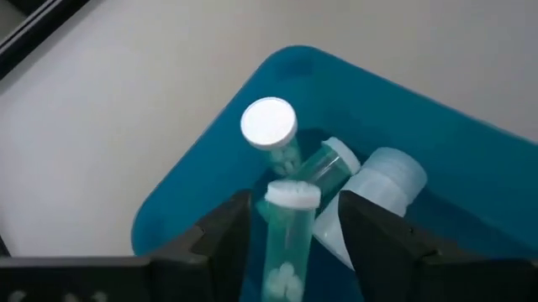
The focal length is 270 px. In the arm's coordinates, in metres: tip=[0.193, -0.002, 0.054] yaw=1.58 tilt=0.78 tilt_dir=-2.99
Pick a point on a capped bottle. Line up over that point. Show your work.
Capped bottle: at (289, 230)
Where the gripper would land: (299, 214)
Offset right in the picture ≈ -0.006 m
Offset up in the picture ≈ -0.007 m
Picture right, in the arm's axes = (cos(yaw), sin(yaw)) = (cos(1.58), sin(1.58)) = (-0.009, 1.000)
Picture up, in the arm's axes = (-sin(yaw), cos(yaw)) = (-1.000, -0.009)
Move = offset right × picture right + offset up × picture up = -0.006 × (-0.009, 1.000) + (-0.007) × (-1.000, -0.009) = (0.007, -0.006) m
Goal = tip + move = (0.193, -0.002) + (0.007, -0.006) = (0.200, -0.008) m
Distance to move = √(0.007² + (-0.006)²) = 0.009 m
Already lined up (within 0.02 m)? 0.009 < 0.02, so yes
